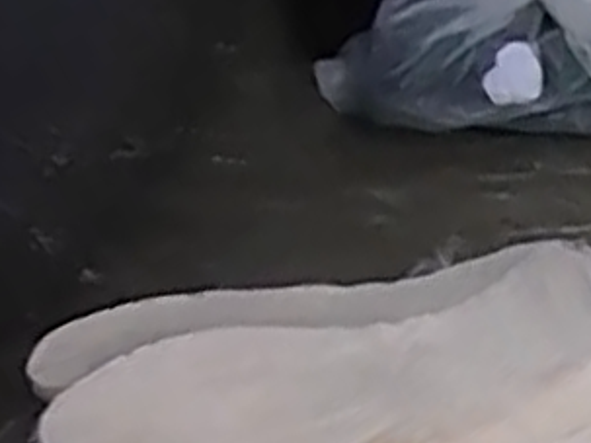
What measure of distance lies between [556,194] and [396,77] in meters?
0.123

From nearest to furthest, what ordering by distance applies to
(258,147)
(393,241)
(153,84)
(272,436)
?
1. (272,436)
2. (393,241)
3. (258,147)
4. (153,84)

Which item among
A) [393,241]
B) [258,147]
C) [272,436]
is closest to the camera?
[272,436]

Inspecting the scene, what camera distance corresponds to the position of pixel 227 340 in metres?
0.615

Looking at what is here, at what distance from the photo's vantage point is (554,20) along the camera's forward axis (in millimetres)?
790

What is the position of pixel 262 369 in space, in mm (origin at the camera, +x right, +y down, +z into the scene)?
(-15, 69, 596)

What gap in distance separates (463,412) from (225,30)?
17.52 inches

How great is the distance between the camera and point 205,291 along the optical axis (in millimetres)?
696

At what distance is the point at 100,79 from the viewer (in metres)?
0.951

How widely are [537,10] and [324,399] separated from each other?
0.321 metres

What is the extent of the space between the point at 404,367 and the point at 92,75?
1.408 ft

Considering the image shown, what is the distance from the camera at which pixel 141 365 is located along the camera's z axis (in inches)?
23.86

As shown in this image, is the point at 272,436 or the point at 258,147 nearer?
the point at 272,436

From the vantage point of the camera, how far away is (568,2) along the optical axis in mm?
790

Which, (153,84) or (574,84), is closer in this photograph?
(574,84)

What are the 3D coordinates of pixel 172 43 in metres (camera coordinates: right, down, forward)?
(-0.087, -0.126, 0.933)

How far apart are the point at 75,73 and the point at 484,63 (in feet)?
1.025

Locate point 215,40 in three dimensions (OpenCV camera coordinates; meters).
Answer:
(-0.058, -0.132, 0.954)

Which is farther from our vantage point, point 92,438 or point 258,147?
point 258,147

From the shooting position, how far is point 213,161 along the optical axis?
0.810m

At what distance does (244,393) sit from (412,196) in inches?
9.31

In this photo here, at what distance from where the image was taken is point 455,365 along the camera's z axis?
60.0 cm

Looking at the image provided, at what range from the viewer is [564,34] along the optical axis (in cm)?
78.2
